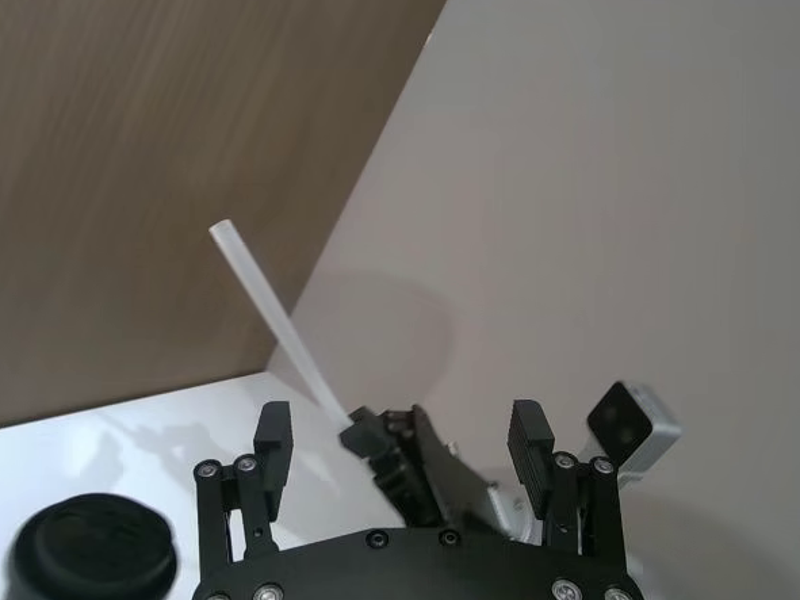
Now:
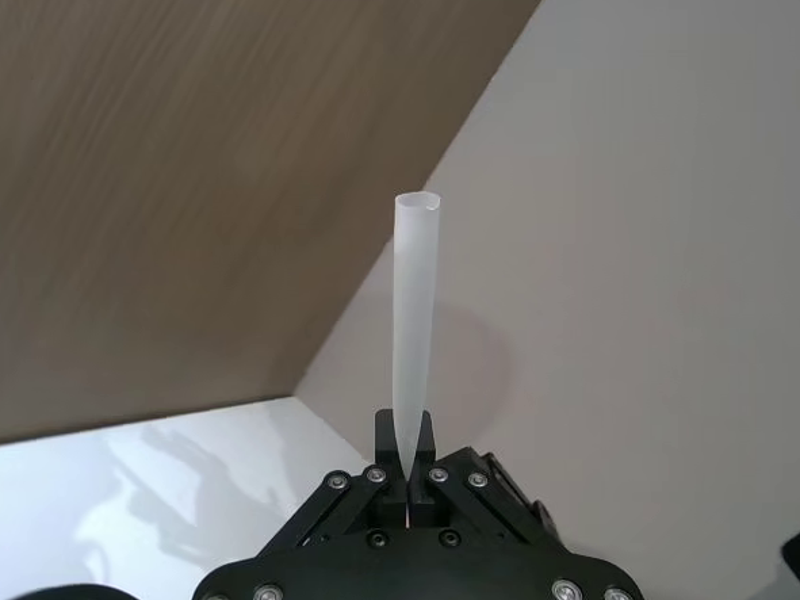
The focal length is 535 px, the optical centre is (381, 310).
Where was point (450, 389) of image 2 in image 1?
[401, 349]
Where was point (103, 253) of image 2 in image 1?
[81, 258]
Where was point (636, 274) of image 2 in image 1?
[547, 233]
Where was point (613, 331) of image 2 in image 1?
[532, 284]
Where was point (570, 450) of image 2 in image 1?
[506, 390]
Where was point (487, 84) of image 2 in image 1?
[408, 75]
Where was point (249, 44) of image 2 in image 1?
[182, 75]
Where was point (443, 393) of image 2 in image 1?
[395, 353]
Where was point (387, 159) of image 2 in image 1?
[322, 152]
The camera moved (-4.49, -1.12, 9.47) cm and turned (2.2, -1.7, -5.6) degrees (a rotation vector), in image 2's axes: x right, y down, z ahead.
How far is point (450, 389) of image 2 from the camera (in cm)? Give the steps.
Same point in image 1: (401, 349)
Lens distortion: small
Corrected for the turn = (401, 349) rotated by (-2.2, 1.7, 5.6) degrees = (412, 372)
Shift in x = 412 - 450 = -38 px
Pixels from centre = 412 - 381 = 31 px
Depth = (focal length * move right - pixels from centre * move ahead) / shift = (535 * (-4.49) - 31 * 9.47) / (-38) = (-2402.15 - 293.57) / (-38) = -2695.72 / (-38) = 70.9 cm
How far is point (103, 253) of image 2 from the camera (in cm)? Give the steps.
Same point in image 1: (81, 258)
Lens distortion: small
Corrected for the turn = (81, 258) rotated by (-2.2, 1.7, 5.6) degrees = (108, 252)
Shift in x = 108 - 103 = 5 px, too small to triangulate
Depth by eye: about 38.0 cm
